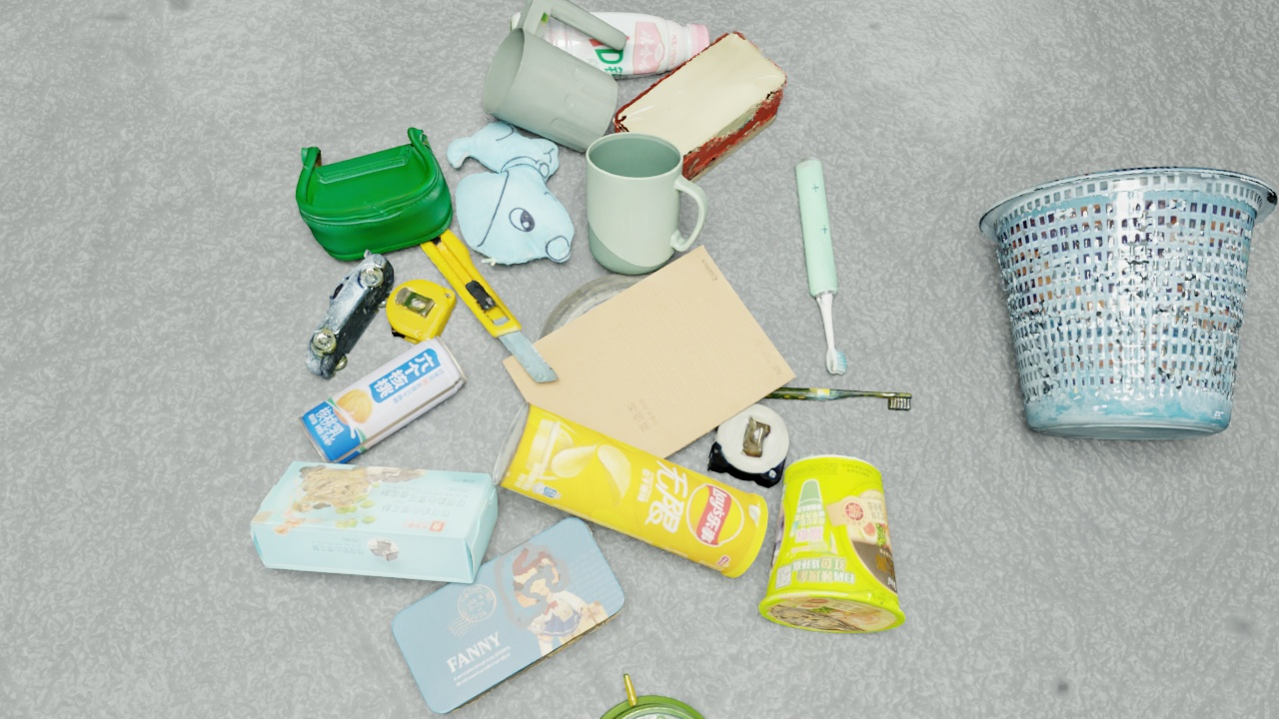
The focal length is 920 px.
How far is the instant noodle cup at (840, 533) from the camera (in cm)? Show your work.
Opposite edges: (831, 455), (831, 632)
Real size across the view ≈ 14.4 cm
Size in the image = 632 - 455 = 177 px
Distance from the camera = focal length × real size / size in the image = 920 × 14.4 / 177 = 74.8 cm
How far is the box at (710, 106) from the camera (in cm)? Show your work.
Opposite edges: (615, 132), (743, 35)
Real size across the view ≈ 15.6 cm
Size in the image = √((743 - 615)² + (132 - 35)²) = 161 px
Distance from the camera = focal length × real size / size in the image = 920 × 15.6 / 161 = 89.1 cm
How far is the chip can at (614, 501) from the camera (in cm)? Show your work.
Opposite edges: (508, 442), (763, 543)
Real size across the view ≈ 21.8 cm
Size in the image = √((763 - 508)² + (543 - 442)²) = 274 px
Distance from the camera = focal length × real size / size in the image = 920 × 21.8 / 274 = 73.2 cm
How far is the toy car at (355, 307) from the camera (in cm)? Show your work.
Opposite edges: (384, 255), (310, 372)
Real size across the view ≈ 12.1 cm
Size in the image = √((384 - 310)² + (372 - 255)²) = 138 px
Distance from the camera = focal length × real size / size in the image = 920 × 12.1 / 138 = 80.7 cm
